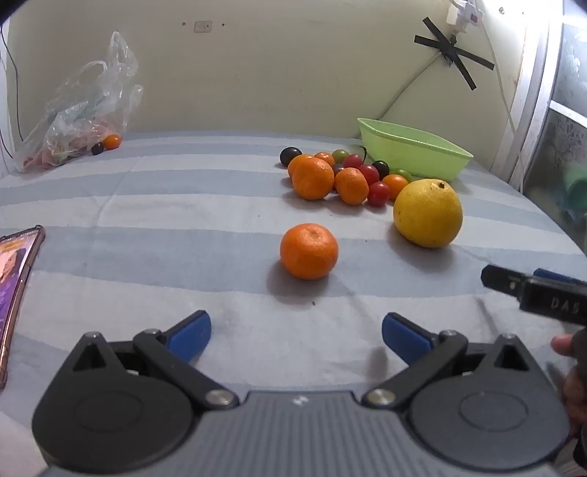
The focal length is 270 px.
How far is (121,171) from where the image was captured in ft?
0.936

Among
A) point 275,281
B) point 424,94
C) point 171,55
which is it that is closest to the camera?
point 275,281

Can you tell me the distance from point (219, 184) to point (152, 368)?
231mm

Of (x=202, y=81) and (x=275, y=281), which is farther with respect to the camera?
(x=202, y=81)

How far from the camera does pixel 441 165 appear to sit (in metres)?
0.341

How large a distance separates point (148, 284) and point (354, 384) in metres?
0.140

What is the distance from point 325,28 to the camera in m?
0.374

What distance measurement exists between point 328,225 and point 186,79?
0.420m

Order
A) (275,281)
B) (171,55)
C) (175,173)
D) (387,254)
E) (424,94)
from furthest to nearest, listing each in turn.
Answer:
(424,94), (171,55), (175,173), (387,254), (275,281)

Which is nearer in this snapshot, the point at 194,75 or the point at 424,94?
the point at 194,75

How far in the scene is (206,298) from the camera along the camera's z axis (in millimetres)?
159

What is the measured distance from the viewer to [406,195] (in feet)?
0.696

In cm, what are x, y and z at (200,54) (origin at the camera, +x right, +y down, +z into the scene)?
(-18.1, -36.3, 38.0)

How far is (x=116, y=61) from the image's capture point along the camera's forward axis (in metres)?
0.325

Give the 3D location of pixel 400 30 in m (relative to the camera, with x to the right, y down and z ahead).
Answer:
(0.196, -0.434, 0.374)

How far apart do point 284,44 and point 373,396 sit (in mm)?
531

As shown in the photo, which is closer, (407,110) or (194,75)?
(194,75)

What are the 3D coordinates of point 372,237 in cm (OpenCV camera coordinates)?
(6.1, -1.3, 22.6)

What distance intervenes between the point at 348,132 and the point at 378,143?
0.651ft

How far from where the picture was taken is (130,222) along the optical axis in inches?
8.11

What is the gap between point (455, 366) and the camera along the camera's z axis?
0.078 meters

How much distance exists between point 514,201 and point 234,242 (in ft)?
1.557

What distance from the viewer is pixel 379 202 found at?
0.261m
